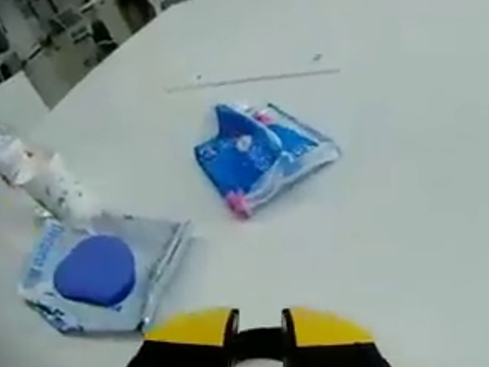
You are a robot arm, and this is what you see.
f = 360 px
Width of the blue packet at pixel (263, 151) greater than 30 centimetres?
No.
Give me the range from the camera to the blue packet at pixel (263, 151).
33 centimetres.
what's the real distance the blue packet at pixel (263, 151) to the blue disc at pixel (96, 273)
20 centimetres.
i need the depth for the blue disc
30 centimetres.
